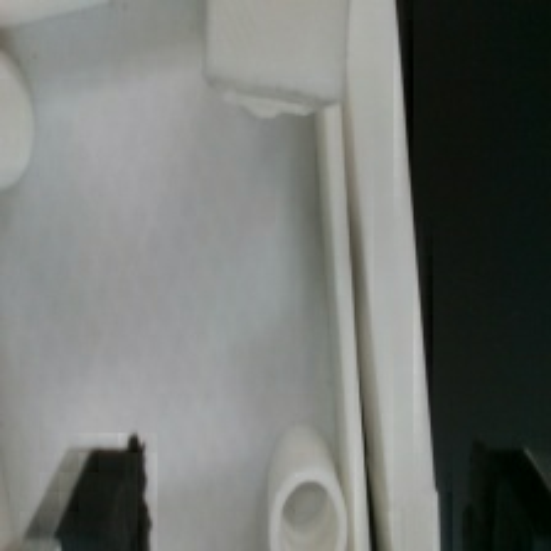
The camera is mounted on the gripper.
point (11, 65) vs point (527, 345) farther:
point (527, 345)
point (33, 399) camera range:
175 millimetres
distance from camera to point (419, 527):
169 millimetres
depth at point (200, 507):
187 millimetres
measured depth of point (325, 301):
182 millimetres
